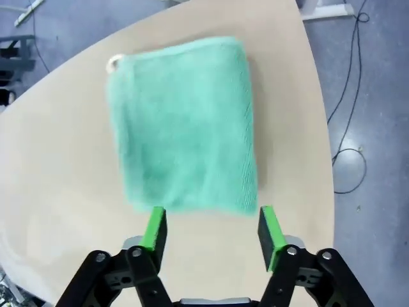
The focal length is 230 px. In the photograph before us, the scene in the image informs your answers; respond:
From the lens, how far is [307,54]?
208mm

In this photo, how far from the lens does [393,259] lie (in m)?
1.053

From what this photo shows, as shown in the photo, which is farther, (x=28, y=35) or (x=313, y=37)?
(x=28, y=35)

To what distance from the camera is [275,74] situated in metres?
0.224

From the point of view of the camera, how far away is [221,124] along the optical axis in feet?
0.712

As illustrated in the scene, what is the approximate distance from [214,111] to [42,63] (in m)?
1.872

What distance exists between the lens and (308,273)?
8.9 cm

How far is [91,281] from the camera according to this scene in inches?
3.12

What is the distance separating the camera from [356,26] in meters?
0.834

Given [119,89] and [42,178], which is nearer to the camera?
[119,89]

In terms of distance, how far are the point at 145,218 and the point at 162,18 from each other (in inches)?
10.46

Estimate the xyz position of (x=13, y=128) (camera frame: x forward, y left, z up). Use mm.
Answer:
(366, 403, 62)

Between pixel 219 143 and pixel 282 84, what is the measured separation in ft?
0.301

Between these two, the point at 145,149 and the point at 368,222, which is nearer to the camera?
the point at 145,149

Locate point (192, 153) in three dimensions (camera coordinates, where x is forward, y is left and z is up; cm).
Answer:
(23.3, 1.3, 0.4)

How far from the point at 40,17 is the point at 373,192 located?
266.2 centimetres

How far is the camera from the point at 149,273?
0.086m

